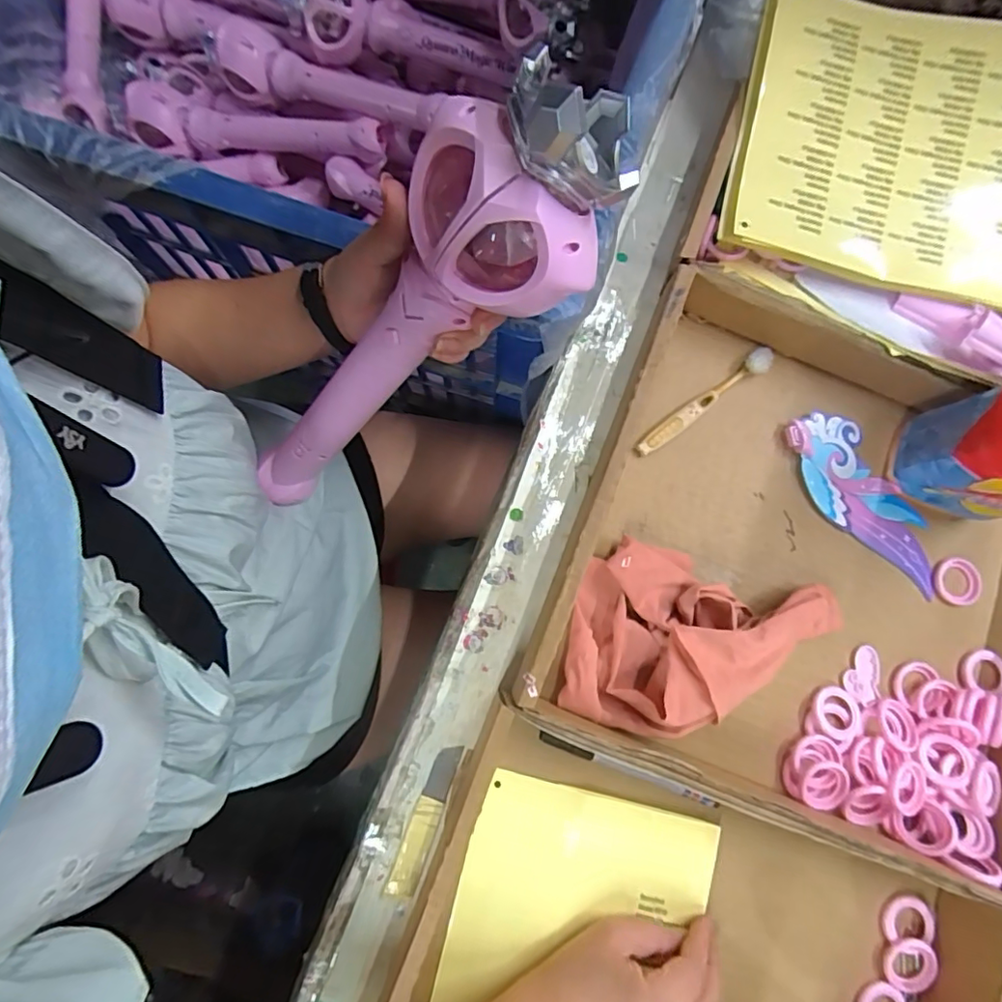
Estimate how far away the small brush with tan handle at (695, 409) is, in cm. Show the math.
Edge pixels: (636, 455), (772, 351)
Physical size ≈ 13.9 cm
Size in the image = √((772 - 636)² + (455 - 351)²) = 171 px
Focal length ≈ 550 px
Depth = focal length · physical size / size in the image = 550 · 13.9 / 171 = 44.7 cm
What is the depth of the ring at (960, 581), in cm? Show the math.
Edge pixels: (957, 556), (957, 607)
Physical size ≈ 4.1 cm
Size in the image = 607 - 556 = 51 px
Depth = focal length · physical size / size in the image = 550 · 4.1 / 51 = 44.2 cm
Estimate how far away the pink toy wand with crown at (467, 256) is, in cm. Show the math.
Edge pixels: (525, 60), (309, 496)
Physical size ≈ 31.0 cm
Size in the image = √((525 - 309)² + (496 - 60)²) = 487 px
Depth = focal length · physical size / size in the image = 550 · 31.0 / 487 = 35.0 cm
